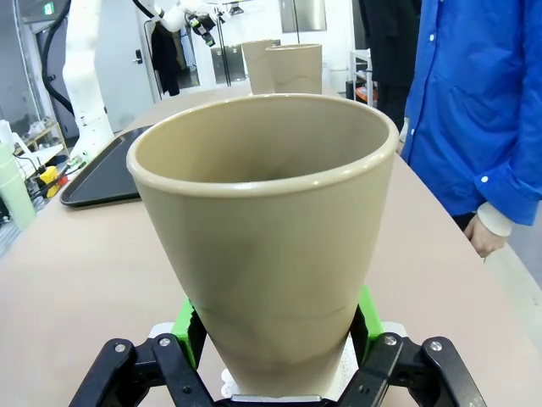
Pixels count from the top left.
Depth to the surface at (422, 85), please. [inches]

about 21.0 in

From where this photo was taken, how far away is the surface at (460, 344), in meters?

about 0.180 m

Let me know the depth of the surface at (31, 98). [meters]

about 2.873 m

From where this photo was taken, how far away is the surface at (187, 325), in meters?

about 0.109 m

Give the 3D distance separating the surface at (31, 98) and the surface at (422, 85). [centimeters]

about 425.4 cm

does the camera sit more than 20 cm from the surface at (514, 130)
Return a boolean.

true

